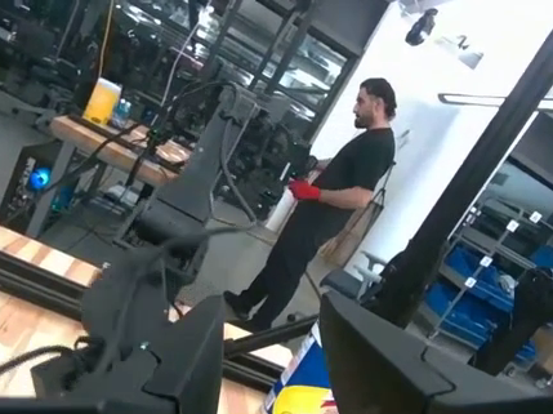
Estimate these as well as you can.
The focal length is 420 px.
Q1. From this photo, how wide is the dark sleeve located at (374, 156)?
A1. 19.7 centimetres

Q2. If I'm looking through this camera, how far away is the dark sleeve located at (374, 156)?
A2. 227.1 centimetres

